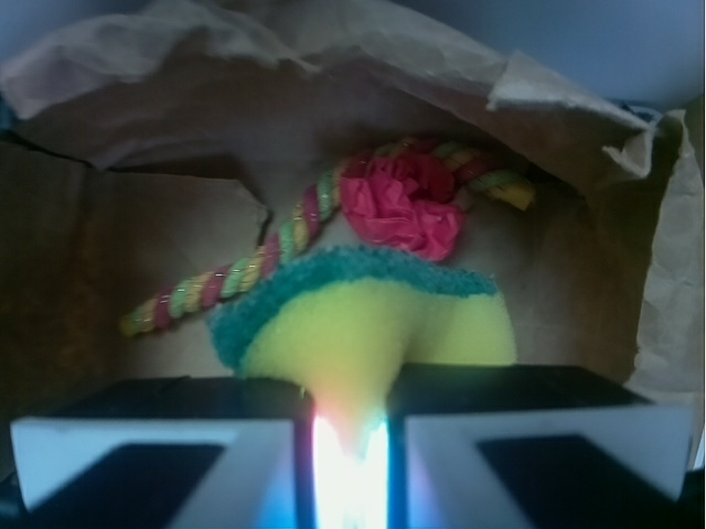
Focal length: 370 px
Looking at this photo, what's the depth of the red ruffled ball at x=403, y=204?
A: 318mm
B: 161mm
B
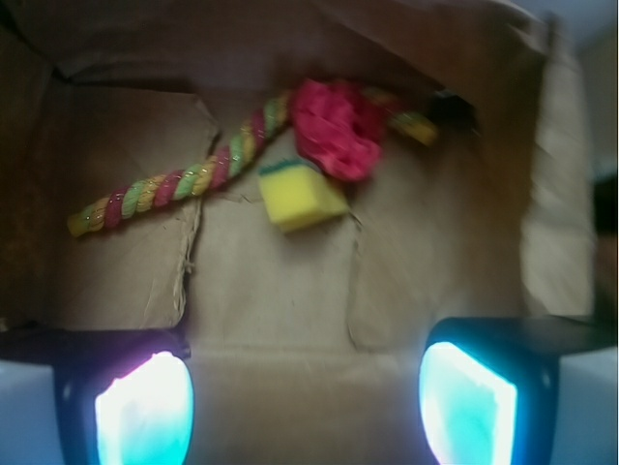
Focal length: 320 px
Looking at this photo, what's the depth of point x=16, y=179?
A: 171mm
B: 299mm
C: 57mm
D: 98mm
A
